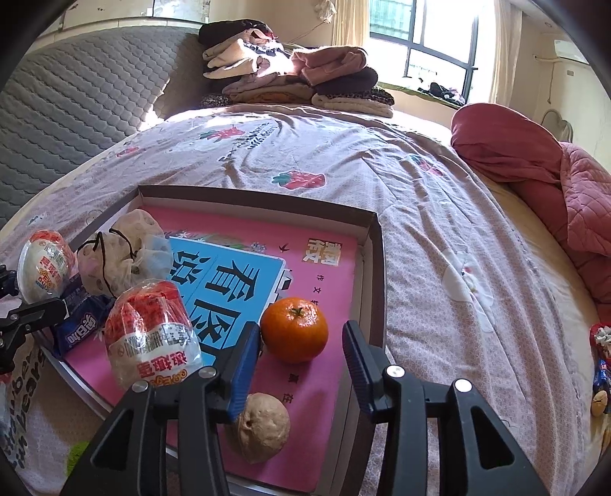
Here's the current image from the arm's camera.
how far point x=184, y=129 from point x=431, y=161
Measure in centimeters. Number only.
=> 63.4
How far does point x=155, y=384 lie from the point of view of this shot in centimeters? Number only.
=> 7.9
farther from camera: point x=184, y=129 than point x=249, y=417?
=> Yep
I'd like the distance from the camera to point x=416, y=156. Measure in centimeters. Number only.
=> 40.2
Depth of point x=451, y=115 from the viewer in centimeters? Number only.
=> 183.1
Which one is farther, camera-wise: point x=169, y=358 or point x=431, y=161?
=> point x=431, y=161
